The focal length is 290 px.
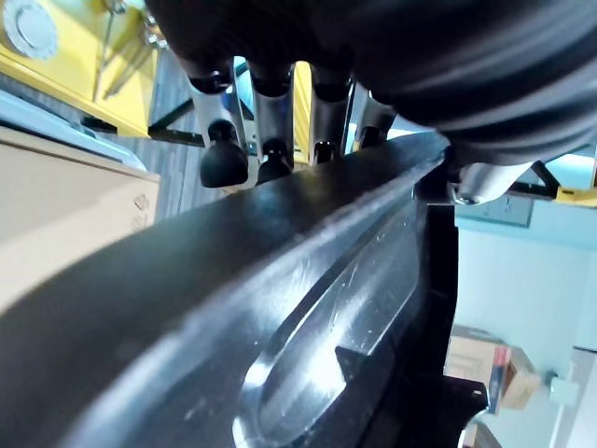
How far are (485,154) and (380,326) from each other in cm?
9.6

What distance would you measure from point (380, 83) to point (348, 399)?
0.499ft

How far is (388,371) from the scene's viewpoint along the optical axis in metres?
0.161

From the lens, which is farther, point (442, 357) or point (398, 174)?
point (442, 357)

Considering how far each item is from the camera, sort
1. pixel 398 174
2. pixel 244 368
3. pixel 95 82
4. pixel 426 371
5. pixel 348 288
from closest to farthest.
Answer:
pixel 244 368 → pixel 398 174 → pixel 348 288 → pixel 426 371 → pixel 95 82

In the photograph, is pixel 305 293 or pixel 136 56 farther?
pixel 136 56

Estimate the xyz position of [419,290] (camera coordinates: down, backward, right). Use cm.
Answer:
(3.0, -17.5, 7.0)

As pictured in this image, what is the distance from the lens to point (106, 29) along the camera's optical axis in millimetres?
592

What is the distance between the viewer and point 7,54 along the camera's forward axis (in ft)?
1.441

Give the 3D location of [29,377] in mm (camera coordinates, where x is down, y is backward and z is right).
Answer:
(16, -34, -33)

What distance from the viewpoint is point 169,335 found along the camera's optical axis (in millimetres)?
39

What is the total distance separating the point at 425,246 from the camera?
0.178m

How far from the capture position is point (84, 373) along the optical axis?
0.035m

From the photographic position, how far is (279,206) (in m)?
0.065

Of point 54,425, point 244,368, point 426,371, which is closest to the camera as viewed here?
point 54,425

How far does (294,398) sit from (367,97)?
0.107 metres

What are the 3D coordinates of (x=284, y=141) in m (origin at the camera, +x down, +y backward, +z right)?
(-0.038, -0.110, -0.007)

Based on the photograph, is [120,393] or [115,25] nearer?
[120,393]

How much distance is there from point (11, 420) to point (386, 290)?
13.1 cm

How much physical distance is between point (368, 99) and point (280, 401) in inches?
4.21

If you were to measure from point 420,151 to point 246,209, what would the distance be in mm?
62

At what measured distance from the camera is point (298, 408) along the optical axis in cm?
11.3

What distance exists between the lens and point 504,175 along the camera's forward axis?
0.078 metres
